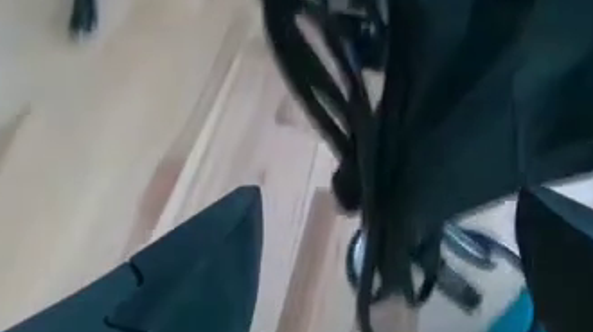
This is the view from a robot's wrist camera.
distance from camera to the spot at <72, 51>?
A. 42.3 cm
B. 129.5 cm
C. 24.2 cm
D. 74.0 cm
A.
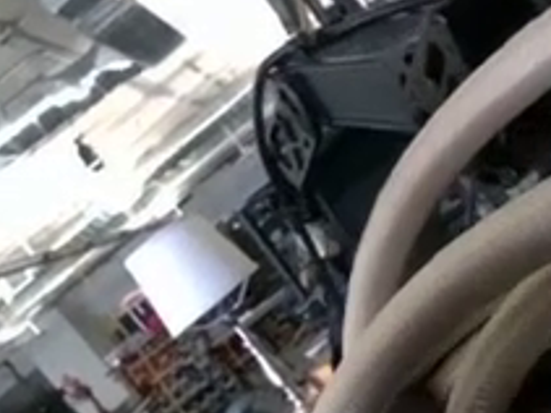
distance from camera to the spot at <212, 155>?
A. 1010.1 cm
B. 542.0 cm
B.
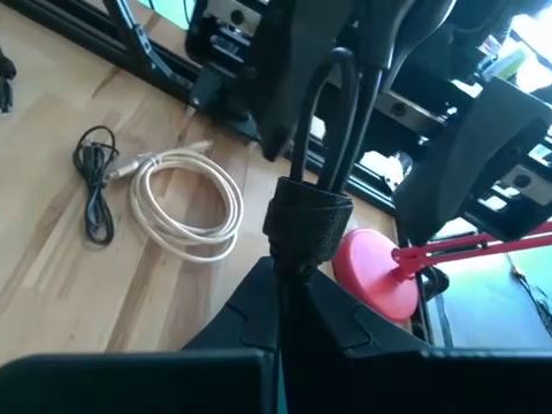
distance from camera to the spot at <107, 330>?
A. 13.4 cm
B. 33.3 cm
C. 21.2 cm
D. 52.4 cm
B.
